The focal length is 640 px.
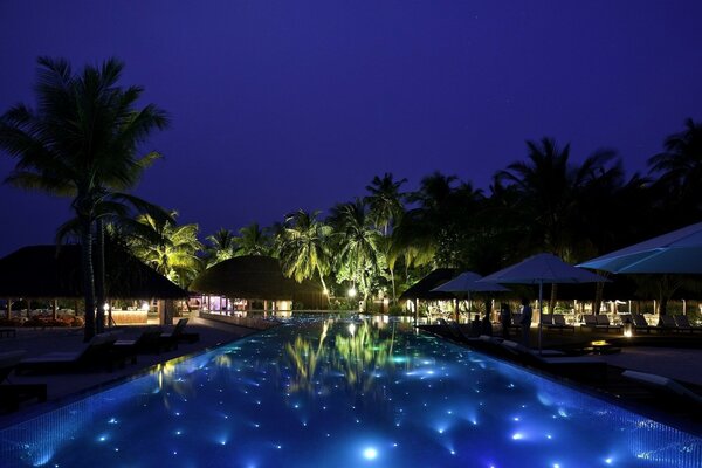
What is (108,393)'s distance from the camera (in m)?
7.06

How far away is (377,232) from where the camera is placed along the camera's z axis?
4250 cm

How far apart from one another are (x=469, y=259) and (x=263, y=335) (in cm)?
797

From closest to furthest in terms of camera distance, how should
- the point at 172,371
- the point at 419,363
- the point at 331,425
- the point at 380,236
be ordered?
the point at 331,425, the point at 172,371, the point at 419,363, the point at 380,236

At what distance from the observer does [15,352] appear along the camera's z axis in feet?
24.5

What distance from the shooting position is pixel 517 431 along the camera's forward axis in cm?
601

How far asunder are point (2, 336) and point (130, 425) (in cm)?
1673

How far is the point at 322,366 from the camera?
10617 mm

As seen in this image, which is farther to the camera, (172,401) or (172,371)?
(172,371)

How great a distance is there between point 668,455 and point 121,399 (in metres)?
5.44

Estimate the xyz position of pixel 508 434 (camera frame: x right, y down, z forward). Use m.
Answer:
(1.44, 1.84, 5.88)

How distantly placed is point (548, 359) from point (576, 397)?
2295 mm

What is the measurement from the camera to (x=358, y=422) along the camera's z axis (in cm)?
630

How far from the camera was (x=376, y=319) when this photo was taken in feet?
92.2

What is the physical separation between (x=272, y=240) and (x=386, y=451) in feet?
169

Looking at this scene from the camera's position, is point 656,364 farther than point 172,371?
Yes

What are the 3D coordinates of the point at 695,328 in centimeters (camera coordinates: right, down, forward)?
(1021, 279, 1900)

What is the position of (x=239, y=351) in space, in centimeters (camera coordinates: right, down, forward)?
(-232, 244, 1329)

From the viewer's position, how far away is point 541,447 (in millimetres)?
5457

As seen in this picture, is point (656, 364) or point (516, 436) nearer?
point (516, 436)

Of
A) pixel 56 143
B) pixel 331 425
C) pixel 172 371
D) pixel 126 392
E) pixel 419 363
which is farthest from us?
pixel 56 143

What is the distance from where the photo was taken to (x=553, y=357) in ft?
33.6

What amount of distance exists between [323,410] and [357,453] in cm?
163
